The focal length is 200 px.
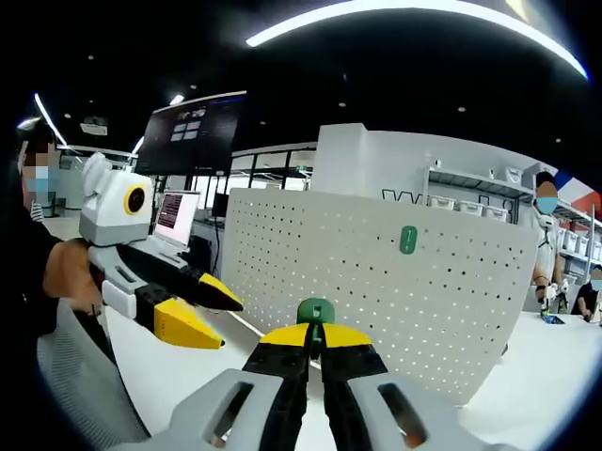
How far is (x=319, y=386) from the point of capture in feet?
1.007

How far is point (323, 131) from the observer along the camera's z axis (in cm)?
297.6

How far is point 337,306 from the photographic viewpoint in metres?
0.349

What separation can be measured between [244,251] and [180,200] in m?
0.540

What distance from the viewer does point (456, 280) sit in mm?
240

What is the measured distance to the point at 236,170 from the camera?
5.217 m

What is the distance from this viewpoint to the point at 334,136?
9.433 feet

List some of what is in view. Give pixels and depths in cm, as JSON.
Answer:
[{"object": "pegboard", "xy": [376, 282], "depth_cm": 31.1}]

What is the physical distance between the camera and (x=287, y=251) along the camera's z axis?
41.3cm

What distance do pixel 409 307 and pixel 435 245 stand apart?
4.27 inches

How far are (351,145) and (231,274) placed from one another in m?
2.737

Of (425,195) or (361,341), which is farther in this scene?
(425,195)

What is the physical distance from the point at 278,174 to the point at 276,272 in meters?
4.214

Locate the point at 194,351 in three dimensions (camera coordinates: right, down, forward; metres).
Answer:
(-0.255, 0.268, 0.323)

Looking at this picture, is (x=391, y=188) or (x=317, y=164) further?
(x=317, y=164)

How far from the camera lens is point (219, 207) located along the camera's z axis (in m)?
2.670

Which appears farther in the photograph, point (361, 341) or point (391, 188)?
point (391, 188)

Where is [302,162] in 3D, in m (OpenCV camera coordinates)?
(-0.166, -1.425, 4.010)
